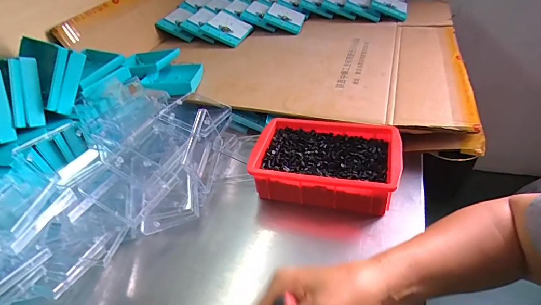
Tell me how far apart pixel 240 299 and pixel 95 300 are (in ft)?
0.585

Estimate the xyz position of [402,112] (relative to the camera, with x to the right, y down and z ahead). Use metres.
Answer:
(0.208, -0.063, 0.515)

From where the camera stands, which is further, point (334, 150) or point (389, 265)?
point (334, 150)

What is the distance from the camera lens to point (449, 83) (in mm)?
583

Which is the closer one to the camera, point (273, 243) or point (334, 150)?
point (273, 243)

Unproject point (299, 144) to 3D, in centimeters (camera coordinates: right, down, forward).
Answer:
(4.6, -1.3, 51.0)

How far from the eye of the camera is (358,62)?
67.0 cm

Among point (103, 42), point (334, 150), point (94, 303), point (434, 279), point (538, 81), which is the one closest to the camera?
point (434, 279)

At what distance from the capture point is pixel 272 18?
2.706 ft

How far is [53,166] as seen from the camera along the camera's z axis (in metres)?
0.492

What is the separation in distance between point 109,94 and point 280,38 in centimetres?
42.1

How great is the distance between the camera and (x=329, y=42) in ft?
2.553

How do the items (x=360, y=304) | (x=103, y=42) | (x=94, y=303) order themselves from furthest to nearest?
(x=103, y=42)
(x=94, y=303)
(x=360, y=304)

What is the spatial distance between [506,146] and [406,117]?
131.7 centimetres

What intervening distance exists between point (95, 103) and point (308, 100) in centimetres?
36.3

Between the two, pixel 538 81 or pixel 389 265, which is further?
pixel 538 81

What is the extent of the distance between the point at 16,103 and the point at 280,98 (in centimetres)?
40.4

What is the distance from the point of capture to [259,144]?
0.492 metres

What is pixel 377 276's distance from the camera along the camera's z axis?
10.40 inches

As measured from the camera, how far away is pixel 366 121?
52.3 centimetres

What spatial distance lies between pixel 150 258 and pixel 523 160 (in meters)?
1.841

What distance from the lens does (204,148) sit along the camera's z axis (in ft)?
1.708

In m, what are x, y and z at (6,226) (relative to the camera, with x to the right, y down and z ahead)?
(-0.338, 0.094, 0.418)
